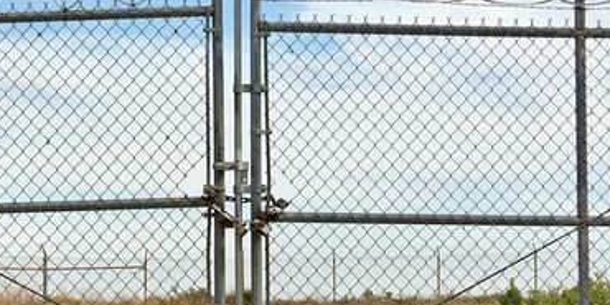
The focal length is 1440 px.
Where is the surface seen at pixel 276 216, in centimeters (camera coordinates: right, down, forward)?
(-16, 36, 811)

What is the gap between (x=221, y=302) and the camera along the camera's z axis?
26.2ft

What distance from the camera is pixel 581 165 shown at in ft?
27.5

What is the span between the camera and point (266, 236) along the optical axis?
815 centimetres

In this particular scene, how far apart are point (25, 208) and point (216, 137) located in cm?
115

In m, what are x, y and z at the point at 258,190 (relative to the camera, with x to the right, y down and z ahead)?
(-0.27, 0.21, 8.12)

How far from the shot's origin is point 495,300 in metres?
29.9

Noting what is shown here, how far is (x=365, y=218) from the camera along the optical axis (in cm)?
811

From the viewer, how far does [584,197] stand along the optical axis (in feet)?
27.4

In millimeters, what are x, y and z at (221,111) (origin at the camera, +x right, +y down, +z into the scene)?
(-469, -232, 8103)

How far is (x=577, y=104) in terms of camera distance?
8372 millimetres

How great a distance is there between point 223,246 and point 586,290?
213 cm

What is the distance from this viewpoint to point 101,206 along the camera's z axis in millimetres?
7974

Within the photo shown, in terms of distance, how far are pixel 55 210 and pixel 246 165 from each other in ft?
3.62

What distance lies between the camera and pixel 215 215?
320 inches
